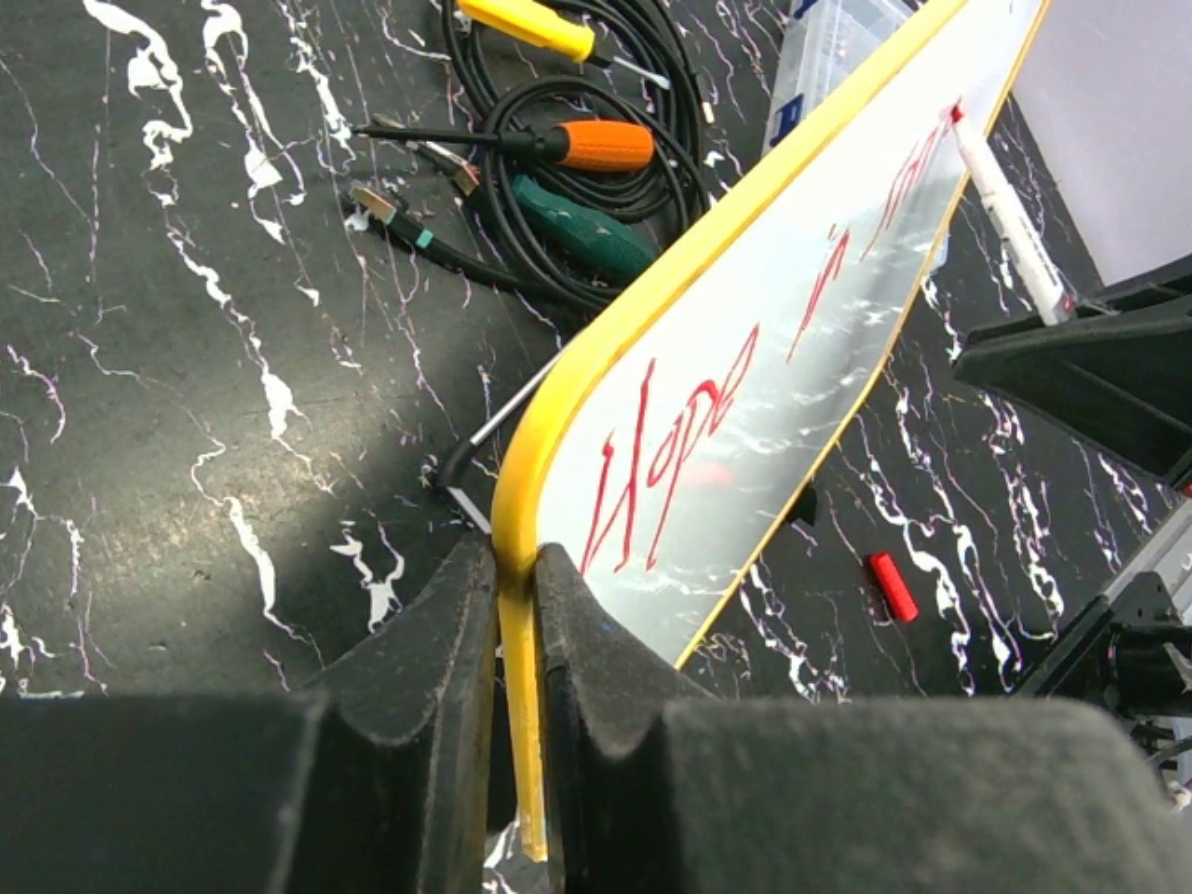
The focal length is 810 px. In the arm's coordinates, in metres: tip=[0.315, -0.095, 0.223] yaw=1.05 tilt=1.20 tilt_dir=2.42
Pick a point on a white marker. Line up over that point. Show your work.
White marker: at (1002, 205)
Where the gripper would land: (276, 620)
Gap right in the image ≈ 0.192 m
Gap up in the image ≈ 0.136 m
Image right, in the arm's axes = (cos(yaw), sin(yaw)) = (cos(1.05), sin(1.05)) = (0.498, 0.867)
Image up, in the arm's axes = (-sin(yaw), cos(yaw)) = (-0.867, 0.498)
Move = gap right × image right + gap up × image up = 0.192 × (0.498, 0.867) + 0.136 × (-0.867, 0.498) = (-0.022, 0.234) m
Goal = tip + move = (0.315, -0.095) + (-0.022, 0.234) = (0.293, 0.139) m
Length of the move = √((-0.022)² + 0.234²) = 0.235 m
Already lined up (within 0.02 m)? 0.235 ≥ 0.02, so no
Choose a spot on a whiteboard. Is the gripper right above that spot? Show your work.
Whiteboard: at (695, 401)
Where the gripper would land: (276, 620)
Gap right in the image ≈ 0.044 m
Gap up in the image ≈ 0.037 m
Image right, in the arm's axes = (cos(yaw), sin(yaw)) = (cos(1.05), sin(1.05)) = (0.498, 0.867)
Image up, in the arm's axes = (-sin(yaw), cos(yaw)) = (-0.867, 0.498)
Move = gap right × image right + gap up × image up = 0.044 × (0.498, 0.867) + 0.037 × (-0.867, 0.498) = (-0.010, 0.057) m
Goal = tip + move = (0.315, -0.095) + (-0.010, 0.057) = (0.305, -0.038) m
Length of the move = √((-0.010)² + 0.057²) = 0.058 m
Lined up (within 0.02 m)? 0.058 ≥ 0.02, so no
